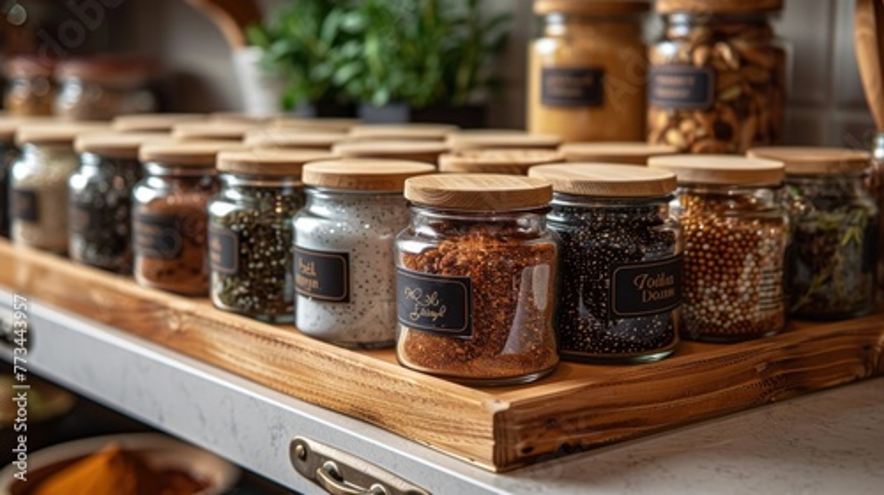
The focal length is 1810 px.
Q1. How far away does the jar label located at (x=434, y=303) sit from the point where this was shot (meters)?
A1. 0.773 m

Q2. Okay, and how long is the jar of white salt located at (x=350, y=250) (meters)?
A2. 0.087 m

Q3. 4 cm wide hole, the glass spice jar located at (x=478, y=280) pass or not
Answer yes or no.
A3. No

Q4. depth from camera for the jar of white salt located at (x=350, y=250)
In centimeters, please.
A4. 83.4 cm

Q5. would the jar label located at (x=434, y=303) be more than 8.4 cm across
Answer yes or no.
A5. No

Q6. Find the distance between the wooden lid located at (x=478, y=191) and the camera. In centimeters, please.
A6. 76.9 cm

